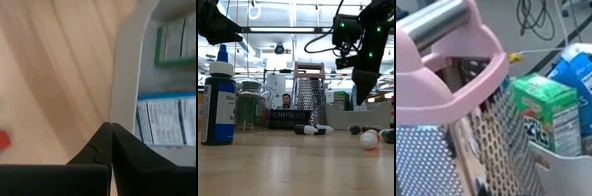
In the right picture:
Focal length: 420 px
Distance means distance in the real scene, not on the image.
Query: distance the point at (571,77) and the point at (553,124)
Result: 6 cm.
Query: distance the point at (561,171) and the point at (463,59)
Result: 16 cm.
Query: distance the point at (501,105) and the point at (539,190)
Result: 12 cm.
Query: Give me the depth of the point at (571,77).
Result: 47 cm.
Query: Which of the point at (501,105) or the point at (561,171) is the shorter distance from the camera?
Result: The point at (501,105).
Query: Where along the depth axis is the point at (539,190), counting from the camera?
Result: 45 cm.
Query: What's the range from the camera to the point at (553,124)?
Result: 46 cm.
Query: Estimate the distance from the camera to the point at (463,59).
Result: 41 cm.
